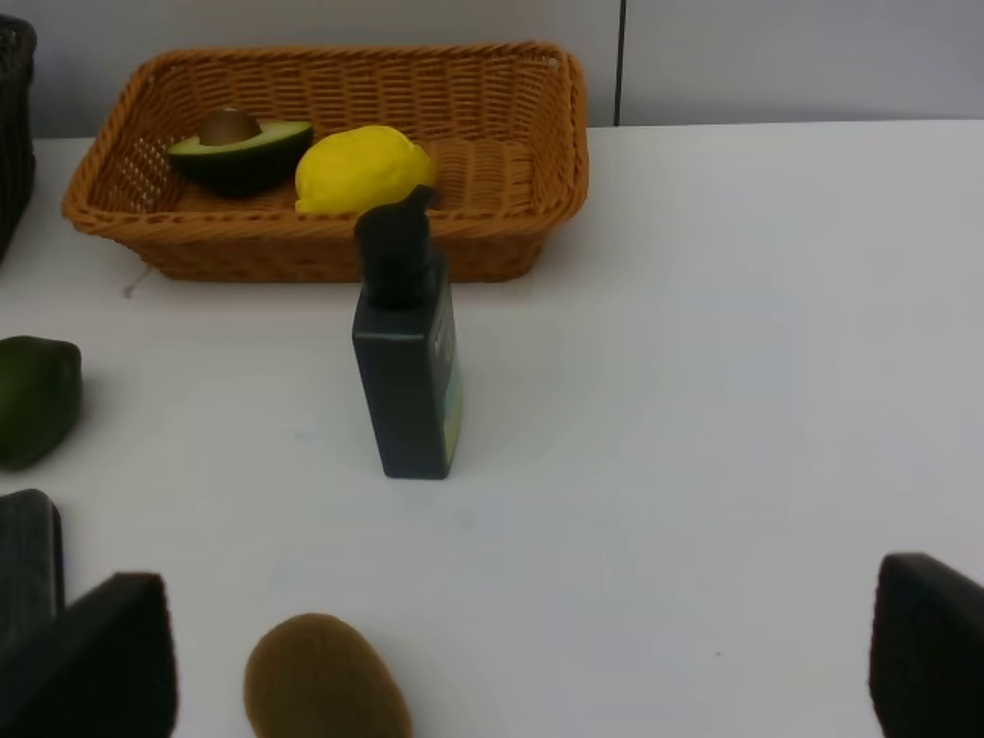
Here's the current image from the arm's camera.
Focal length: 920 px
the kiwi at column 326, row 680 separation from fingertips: 0.260 meters
